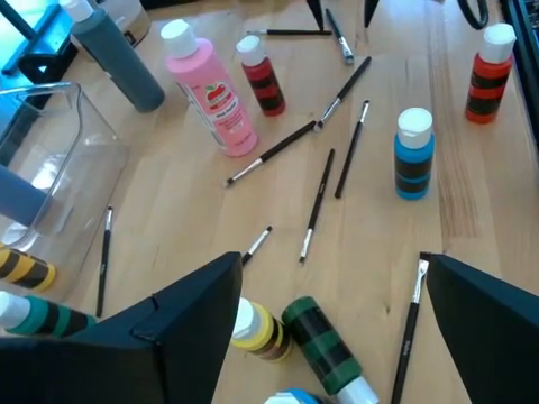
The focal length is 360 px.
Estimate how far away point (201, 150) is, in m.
0.472
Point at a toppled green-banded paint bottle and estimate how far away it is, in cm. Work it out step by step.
Position in the image: (325, 349)
Edge pixels: (311, 367), (345, 346)
Span in the image = √((345 − 311)² + (367 − 346)²) = 40 px
True span ≈ 3.2 cm
Depth = focal length × true span ÷ span in the image = 360 × 3.2 ÷ 40 = 28.8 cm
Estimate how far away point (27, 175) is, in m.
0.530
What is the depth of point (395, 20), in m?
0.518
